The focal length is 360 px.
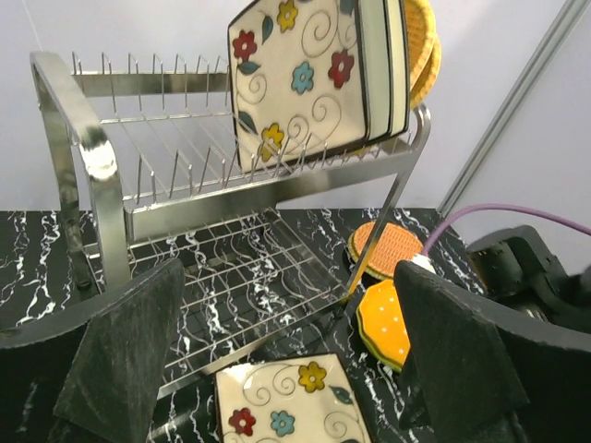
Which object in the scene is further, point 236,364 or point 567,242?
point 567,242

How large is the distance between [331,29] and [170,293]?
344 mm

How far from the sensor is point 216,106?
2.158ft

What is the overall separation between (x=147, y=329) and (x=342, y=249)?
754mm

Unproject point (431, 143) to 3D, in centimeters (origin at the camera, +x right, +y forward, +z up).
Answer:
(34.3, 91.3, 20.7)

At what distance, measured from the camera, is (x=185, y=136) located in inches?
27.59

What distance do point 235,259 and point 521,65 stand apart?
2.596ft

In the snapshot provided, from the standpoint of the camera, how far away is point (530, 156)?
848 millimetres

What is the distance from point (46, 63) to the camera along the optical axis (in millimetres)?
297

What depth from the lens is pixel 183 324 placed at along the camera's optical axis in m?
0.606

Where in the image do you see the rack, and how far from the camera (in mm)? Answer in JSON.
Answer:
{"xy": [92, 165], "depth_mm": 236}

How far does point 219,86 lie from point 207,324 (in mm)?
386

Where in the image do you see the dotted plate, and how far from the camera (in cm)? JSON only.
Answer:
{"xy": [388, 322], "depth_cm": 68.2}

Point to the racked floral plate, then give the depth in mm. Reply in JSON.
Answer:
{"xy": [295, 78], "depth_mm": 414}

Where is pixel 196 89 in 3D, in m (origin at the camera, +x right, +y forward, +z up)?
(-0.139, 0.496, 0.187)

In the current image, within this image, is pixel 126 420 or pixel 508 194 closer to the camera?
pixel 126 420

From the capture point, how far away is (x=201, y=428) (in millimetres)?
493

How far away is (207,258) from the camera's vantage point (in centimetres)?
72.9

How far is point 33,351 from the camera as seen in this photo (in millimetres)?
62

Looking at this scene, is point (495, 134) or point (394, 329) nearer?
point (394, 329)
